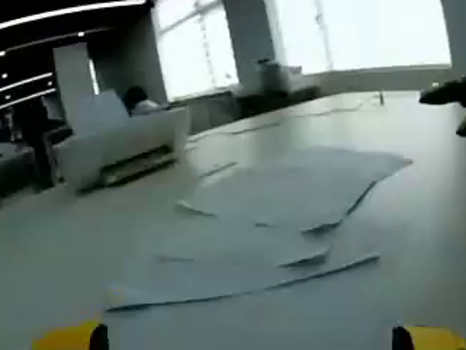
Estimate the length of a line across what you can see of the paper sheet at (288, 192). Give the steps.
True span ≈ 33.6 cm
Opposite edges: (191, 209), (388, 176)
Span in the image = √((388 - 191)² + (209 - 176)²) = 200 px
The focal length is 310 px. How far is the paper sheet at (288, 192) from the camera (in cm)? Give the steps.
Depth = focal length · true span / span in the image = 310 · 33.6 / 200 = 52.1 cm
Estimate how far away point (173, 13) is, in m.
3.911
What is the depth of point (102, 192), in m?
0.743
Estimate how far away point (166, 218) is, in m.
0.489
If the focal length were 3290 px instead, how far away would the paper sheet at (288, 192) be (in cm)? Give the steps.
Depth = focal length · true span / span in the image = 3290 · 33.6 / 200 = 552.7 cm
